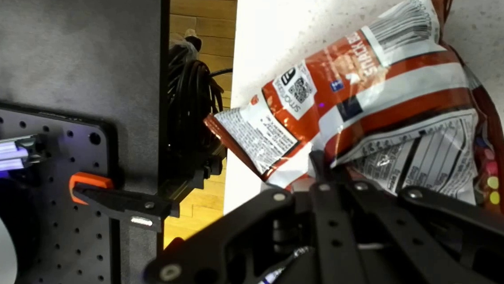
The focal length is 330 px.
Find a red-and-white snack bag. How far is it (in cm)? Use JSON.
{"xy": [382, 102], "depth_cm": 15.1}
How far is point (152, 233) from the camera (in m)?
0.329
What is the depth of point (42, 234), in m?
0.344
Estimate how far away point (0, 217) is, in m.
0.321
